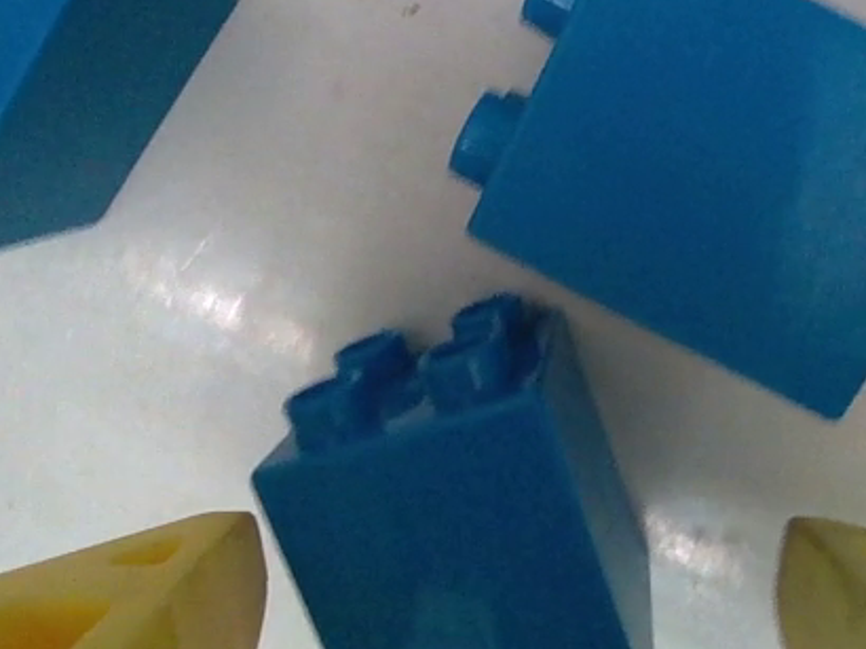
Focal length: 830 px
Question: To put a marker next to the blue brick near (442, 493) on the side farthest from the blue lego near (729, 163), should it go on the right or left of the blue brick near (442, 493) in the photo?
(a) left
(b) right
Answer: a

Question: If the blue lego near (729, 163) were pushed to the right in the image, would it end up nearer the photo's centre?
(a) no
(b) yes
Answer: a

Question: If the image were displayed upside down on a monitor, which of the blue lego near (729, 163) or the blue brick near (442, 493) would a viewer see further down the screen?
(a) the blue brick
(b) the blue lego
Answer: b

